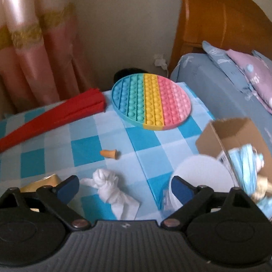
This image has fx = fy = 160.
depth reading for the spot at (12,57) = 0.286 m
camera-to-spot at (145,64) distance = 1.079 m
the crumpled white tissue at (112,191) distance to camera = 0.197 m
